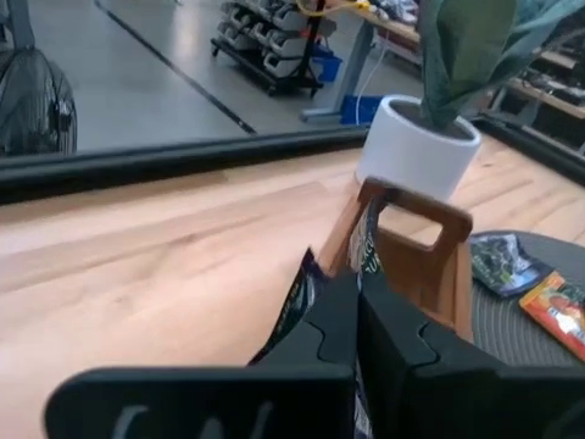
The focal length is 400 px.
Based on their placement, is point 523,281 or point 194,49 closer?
point 523,281

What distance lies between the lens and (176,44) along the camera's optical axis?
3332 millimetres

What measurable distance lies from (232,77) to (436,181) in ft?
9.820

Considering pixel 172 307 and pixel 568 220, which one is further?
pixel 568 220

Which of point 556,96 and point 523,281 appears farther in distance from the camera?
point 556,96

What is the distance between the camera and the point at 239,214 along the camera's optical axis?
0.284 metres

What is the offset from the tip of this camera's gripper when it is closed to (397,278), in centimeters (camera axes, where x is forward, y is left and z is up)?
(14.1, -5.0, -1.8)

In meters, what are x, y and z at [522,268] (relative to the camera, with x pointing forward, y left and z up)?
(0.300, -0.183, -0.039)

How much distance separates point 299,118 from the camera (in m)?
2.742

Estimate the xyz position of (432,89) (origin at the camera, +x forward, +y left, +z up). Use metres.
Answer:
(0.316, -0.115, 0.106)

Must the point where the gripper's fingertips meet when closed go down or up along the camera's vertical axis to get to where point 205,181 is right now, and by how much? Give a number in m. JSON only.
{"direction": "up", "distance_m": 0.049}

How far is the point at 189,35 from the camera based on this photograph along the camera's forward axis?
3630mm

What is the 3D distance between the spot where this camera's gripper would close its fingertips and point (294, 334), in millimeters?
42

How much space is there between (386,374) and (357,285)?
0.98 inches

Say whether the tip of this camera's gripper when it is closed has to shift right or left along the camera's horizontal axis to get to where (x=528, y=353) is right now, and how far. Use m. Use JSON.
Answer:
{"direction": "right", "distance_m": 0.131}

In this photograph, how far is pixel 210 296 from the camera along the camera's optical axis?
0.710 ft

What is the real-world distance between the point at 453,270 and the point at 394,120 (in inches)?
6.07

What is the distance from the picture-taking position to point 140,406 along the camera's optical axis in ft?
0.116

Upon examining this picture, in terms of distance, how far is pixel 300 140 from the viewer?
37.2 centimetres

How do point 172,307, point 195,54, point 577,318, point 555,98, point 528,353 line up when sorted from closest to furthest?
point 172,307, point 528,353, point 577,318, point 555,98, point 195,54

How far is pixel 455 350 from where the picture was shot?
0.061 metres

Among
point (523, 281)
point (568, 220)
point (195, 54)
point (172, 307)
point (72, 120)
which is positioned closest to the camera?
point (172, 307)

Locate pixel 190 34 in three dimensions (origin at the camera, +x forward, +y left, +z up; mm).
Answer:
(3677, 922, 1687)

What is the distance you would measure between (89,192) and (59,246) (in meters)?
0.054

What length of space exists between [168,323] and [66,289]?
0.172 feet

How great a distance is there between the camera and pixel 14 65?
108.8 centimetres

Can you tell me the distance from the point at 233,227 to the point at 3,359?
0.458 feet
